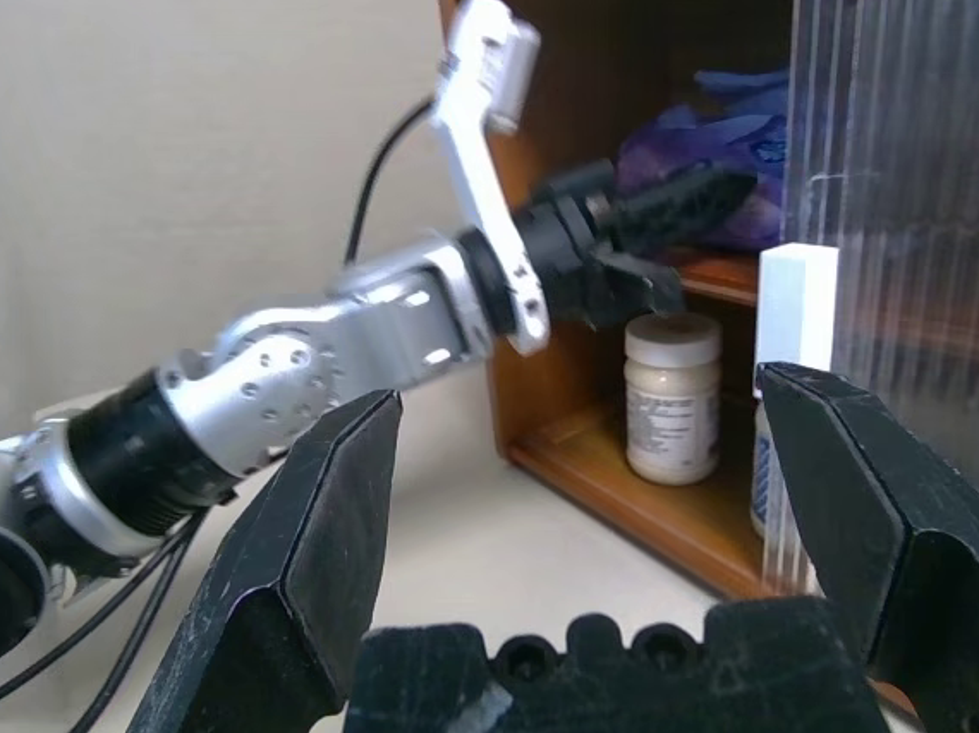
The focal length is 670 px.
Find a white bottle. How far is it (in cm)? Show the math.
Location: (672, 366)
Edges: (627, 399), (718, 399)
Apparent size = 718 − 627 = 91 px
Real size ≈ 5.5 cm
Depth = focal length × real size / apparent size = 670 × 5.5 / 91 = 40.5 cm
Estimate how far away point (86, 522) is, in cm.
22.9
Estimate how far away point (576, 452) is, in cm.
45.6
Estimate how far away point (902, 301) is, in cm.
23.6
